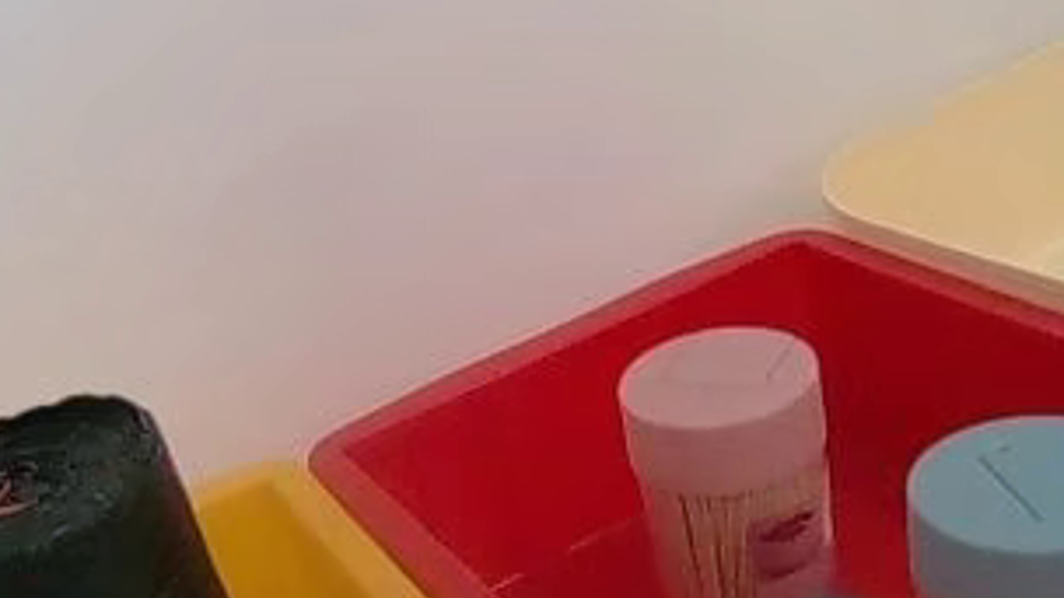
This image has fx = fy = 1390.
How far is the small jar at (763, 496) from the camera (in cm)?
34.2
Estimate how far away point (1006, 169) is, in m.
0.50
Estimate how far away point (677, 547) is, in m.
0.35
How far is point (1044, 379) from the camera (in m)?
0.37
